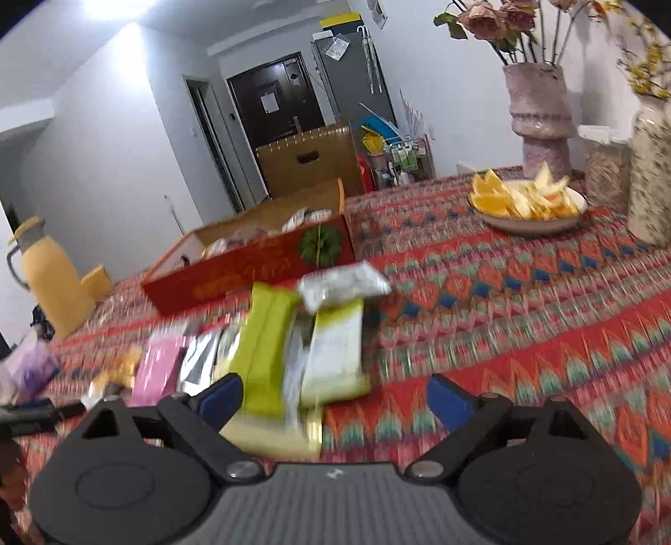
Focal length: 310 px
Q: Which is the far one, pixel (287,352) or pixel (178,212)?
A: pixel (178,212)
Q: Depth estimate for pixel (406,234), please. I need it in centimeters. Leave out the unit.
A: 44.1
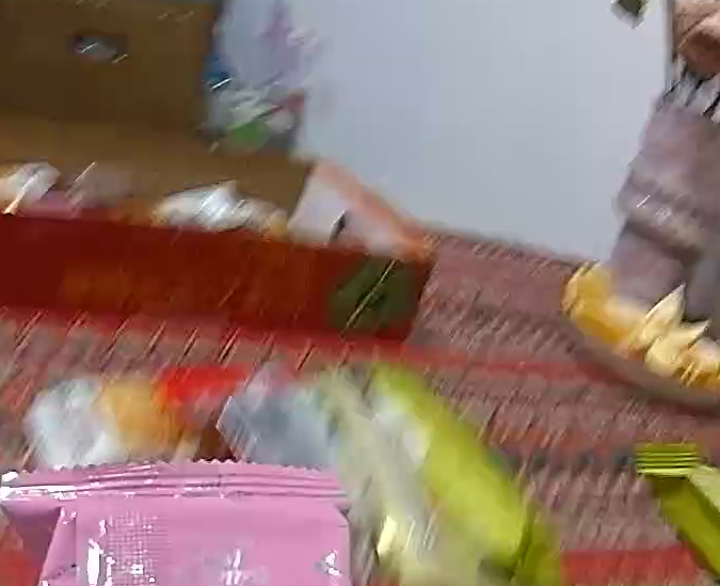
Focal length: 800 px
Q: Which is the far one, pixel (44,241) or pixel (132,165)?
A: pixel (132,165)
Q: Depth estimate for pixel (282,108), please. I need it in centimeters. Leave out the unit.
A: 222.5
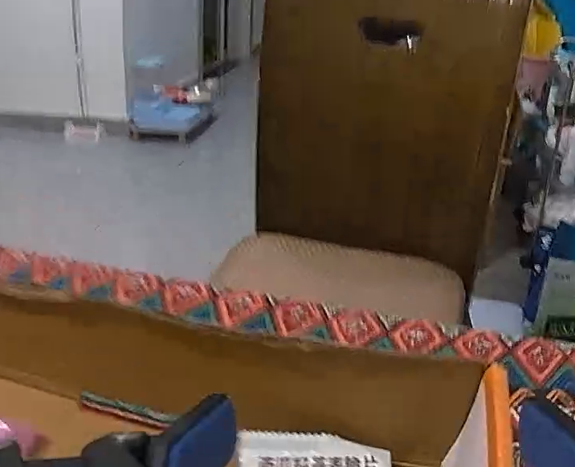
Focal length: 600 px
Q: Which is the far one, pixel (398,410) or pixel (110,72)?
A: pixel (110,72)
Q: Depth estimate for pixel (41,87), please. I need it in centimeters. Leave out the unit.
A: 269.1
